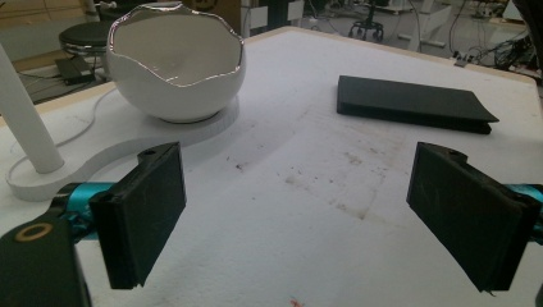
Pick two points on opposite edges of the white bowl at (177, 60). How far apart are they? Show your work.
Real size ≈ 12.9 cm
Edge pixels: (107, 39), (240, 84)
Size in the image = √((240 - 107)² + (84 - 39)²) = 140 px
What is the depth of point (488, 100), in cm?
42.5
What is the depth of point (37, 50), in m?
1.522
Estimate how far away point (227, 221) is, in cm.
21.4
